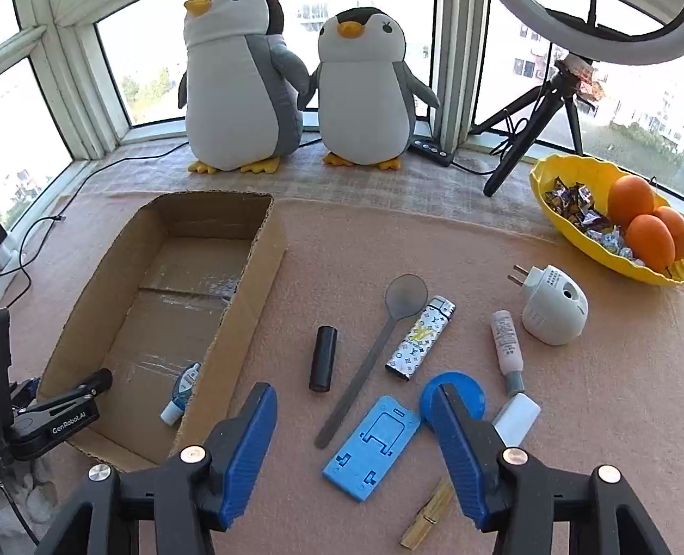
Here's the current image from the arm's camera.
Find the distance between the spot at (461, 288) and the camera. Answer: 11.8 in
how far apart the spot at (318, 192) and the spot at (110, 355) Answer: 11.9 in
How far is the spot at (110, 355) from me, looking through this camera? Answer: 10.8 in
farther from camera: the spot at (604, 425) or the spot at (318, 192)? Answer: the spot at (318, 192)
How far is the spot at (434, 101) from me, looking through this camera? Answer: 14.0 in
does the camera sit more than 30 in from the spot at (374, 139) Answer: no
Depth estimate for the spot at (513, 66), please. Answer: 14.0 in
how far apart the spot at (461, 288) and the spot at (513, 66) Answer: 13.4 in
